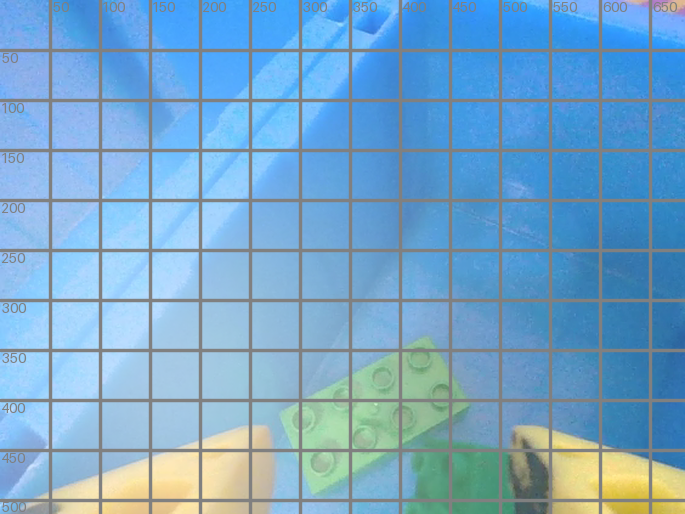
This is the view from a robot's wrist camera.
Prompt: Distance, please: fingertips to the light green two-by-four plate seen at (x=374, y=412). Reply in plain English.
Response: The fingertips are 81 millimeters from the light green two-by-four plate seen at (x=374, y=412).

